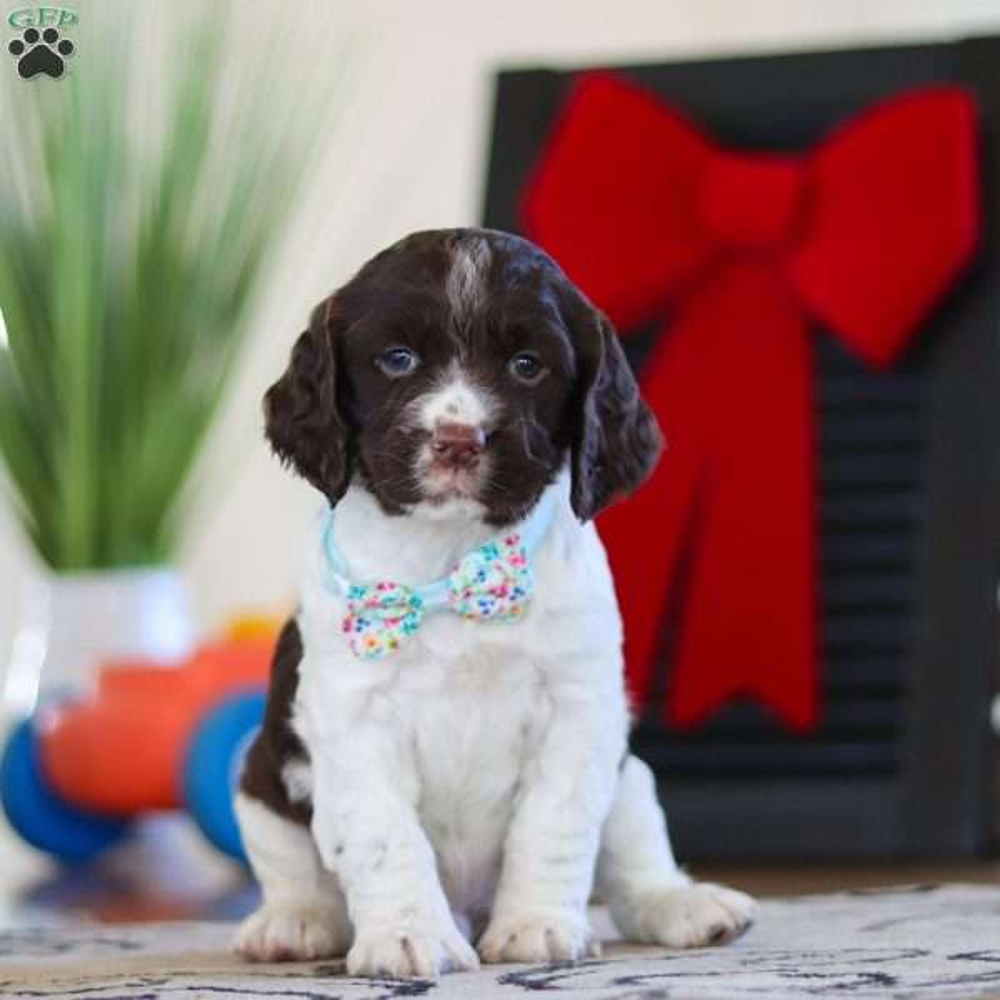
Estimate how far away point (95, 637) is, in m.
4.195
